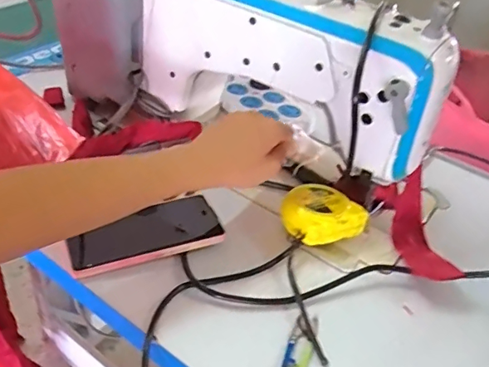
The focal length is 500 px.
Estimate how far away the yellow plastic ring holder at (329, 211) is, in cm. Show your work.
Edges: (280, 215), (369, 215)
True size ≈ 10.1 cm
Size in pixels = 369 - 280 = 89 px
Distance = focal length × true size / size in pixels = 500 × 10.1 / 89 = 56.7 cm
